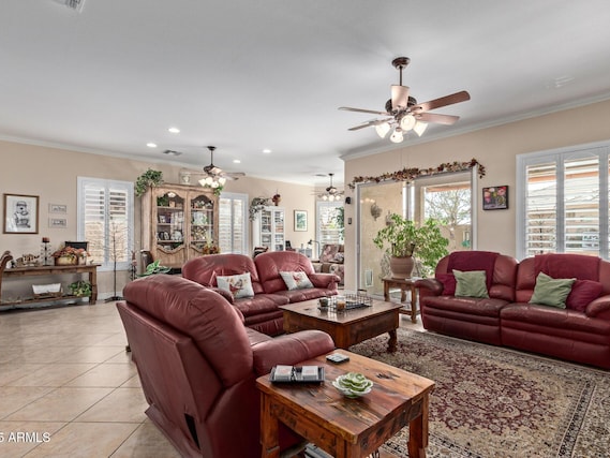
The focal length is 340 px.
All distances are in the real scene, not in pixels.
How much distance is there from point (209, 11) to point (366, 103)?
216cm

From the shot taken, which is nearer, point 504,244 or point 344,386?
point 344,386

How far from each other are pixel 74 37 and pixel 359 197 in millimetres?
4966

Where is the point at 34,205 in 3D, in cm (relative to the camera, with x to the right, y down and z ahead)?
(-456, -40, 589)

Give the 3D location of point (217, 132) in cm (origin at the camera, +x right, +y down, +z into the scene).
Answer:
(-135, -149, 527)

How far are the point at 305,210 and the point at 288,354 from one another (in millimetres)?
8436

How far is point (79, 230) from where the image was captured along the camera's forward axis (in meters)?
6.29

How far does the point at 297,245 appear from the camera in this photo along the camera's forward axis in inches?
392

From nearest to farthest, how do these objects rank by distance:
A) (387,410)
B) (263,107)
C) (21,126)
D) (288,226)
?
(387,410) < (263,107) < (21,126) < (288,226)

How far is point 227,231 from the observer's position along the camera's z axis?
8.20 m

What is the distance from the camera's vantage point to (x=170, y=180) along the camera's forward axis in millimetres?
7409

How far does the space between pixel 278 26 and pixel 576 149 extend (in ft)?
12.6

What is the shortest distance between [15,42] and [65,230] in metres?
4.16

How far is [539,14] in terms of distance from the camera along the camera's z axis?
2.35 m

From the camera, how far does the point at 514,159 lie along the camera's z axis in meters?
4.51

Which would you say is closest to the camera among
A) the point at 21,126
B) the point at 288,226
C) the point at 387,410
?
the point at 387,410

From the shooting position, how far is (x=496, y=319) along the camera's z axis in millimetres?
3636

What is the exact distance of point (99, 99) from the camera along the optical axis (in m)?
3.99

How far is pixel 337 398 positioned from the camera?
1454 mm

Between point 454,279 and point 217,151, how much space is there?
475 centimetres

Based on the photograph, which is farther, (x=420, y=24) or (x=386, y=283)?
(x=386, y=283)

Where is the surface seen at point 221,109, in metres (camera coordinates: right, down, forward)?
(-1.05, -1.51, 4.32)

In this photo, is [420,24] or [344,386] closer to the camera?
[344,386]
